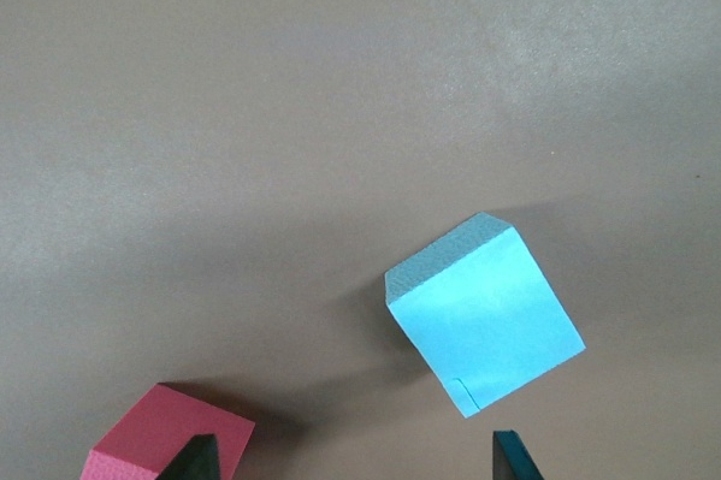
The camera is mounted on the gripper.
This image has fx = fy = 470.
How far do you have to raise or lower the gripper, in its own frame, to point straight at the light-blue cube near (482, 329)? 3.3 centimetres up
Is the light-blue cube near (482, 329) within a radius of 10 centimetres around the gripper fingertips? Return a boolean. True
